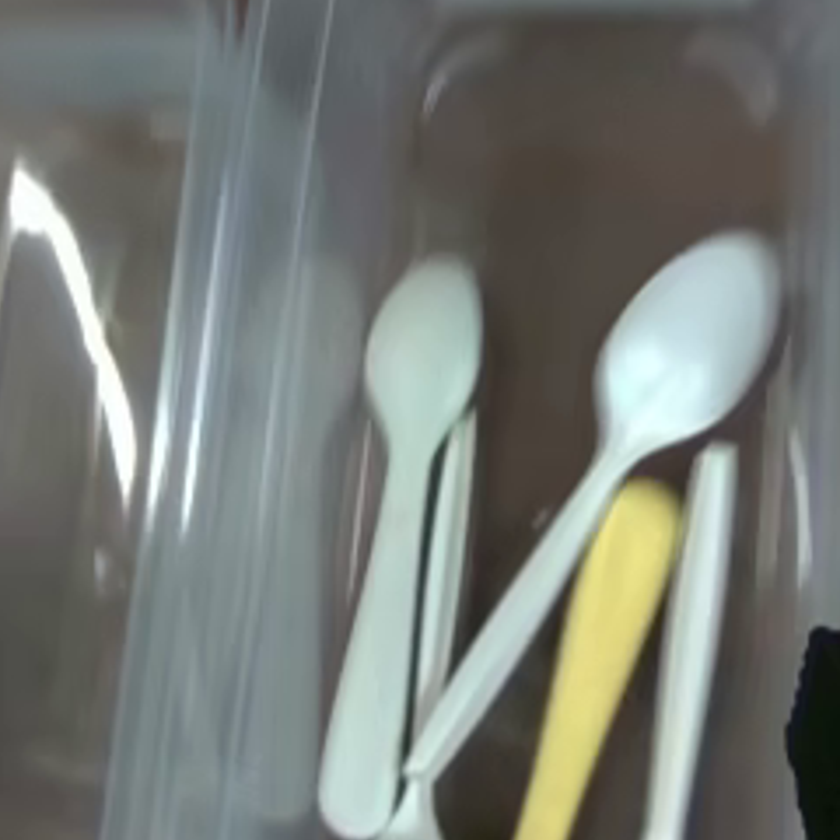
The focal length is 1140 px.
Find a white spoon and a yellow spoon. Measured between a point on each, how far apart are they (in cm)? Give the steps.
White spoon: at (691, 341), depth: about 30.6 cm
Yellow spoon: at (628, 561), depth: about 29.9 cm
Difference in the image plane: about 6.1 cm
Depth difference = 30.6 - 29.9 = 0.7 cm
Total distance = sqrt(difference in the image plane^2 + depth difference^2) = sqrt(6.1^2 + 0.7^2) = 6.1 cm
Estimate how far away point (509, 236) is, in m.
0.336
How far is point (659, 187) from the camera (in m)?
0.327
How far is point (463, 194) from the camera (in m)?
0.343
